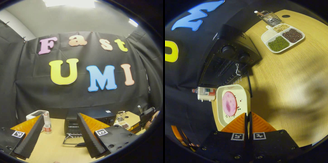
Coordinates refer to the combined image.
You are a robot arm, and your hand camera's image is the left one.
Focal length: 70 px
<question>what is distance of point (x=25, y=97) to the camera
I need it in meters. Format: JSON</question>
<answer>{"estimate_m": 0.690}</answer>
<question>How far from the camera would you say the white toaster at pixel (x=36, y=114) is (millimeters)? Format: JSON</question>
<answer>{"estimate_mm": 467}</answer>
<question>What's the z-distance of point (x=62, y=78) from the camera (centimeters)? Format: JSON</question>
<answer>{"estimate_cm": 78.2}</answer>
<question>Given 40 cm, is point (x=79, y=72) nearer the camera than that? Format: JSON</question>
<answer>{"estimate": false}</answer>
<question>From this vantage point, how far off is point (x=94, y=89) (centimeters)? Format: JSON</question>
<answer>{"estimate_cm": 80.0}</answer>
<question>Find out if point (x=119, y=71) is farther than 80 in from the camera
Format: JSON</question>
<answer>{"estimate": false}</answer>
